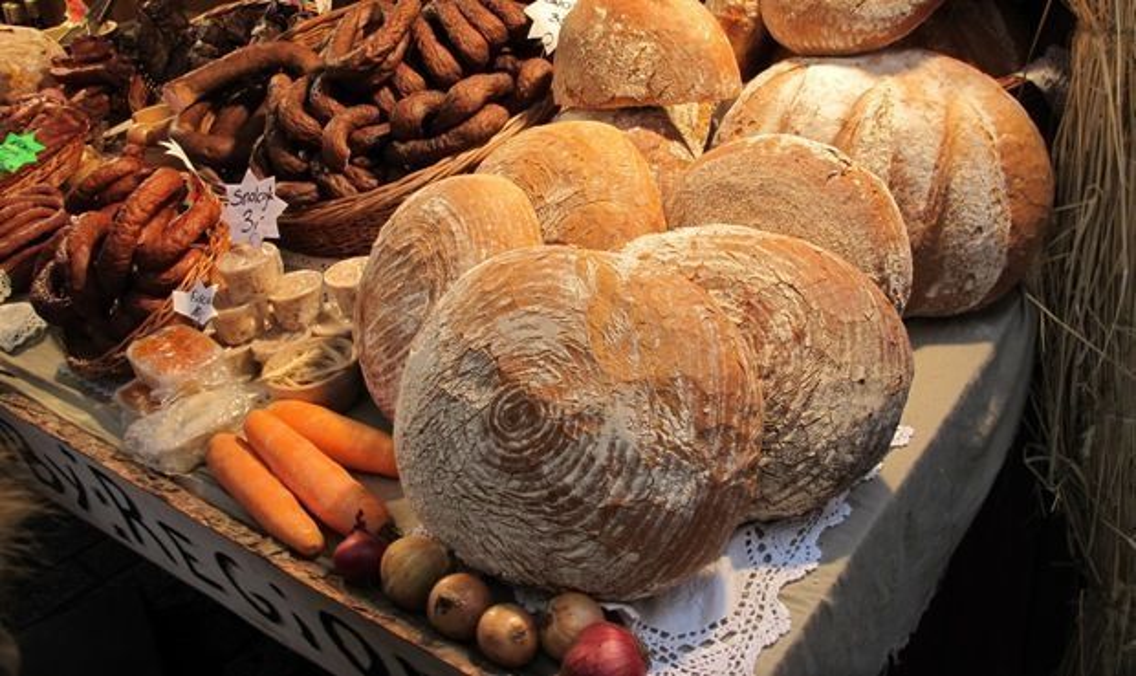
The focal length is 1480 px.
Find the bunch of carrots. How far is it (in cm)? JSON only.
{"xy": [303, 471], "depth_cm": 136.7}
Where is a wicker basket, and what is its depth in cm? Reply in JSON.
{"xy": [382, 202], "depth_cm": 164.5}
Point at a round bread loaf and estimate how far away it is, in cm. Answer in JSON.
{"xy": [578, 424], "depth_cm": 113.5}
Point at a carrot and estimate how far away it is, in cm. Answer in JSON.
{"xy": [314, 475], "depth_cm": 136.0}
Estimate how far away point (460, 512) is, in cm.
119.7
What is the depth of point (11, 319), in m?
1.679
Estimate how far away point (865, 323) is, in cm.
123.8
